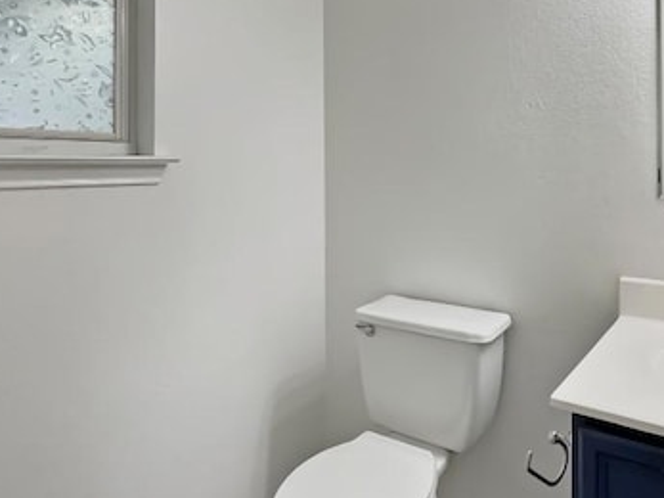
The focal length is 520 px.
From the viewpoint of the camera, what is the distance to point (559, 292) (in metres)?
1.37

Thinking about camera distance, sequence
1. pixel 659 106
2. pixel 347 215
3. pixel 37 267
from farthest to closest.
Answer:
pixel 347 215
pixel 37 267
pixel 659 106

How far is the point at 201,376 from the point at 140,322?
0.26 metres

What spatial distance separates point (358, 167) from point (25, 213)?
928 millimetres

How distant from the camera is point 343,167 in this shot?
72.5 inches

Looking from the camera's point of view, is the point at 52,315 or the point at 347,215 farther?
the point at 347,215

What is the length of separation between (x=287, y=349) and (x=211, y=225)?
53 cm

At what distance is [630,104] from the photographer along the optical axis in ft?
3.76

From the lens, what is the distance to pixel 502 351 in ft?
4.87

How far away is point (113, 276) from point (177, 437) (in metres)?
0.50

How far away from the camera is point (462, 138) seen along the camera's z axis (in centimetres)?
150

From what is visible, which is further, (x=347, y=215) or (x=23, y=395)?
(x=347, y=215)

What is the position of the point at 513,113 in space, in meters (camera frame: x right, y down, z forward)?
(0.52, -0.38, 1.37)

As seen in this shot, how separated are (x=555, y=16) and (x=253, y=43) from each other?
93 cm

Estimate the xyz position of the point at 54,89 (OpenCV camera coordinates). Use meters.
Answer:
(-0.66, -0.41, 1.38)

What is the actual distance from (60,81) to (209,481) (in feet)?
3.89

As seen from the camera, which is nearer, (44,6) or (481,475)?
(44,6)

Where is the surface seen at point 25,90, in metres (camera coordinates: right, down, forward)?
(-0.70, -0.38, 1.33)

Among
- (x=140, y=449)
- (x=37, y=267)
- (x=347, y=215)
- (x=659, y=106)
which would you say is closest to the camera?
(x=659, y=106)

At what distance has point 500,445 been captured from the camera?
5.16 feet

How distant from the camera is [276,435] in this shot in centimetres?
190

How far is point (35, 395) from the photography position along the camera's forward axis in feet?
4.50

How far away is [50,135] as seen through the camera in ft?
4.51
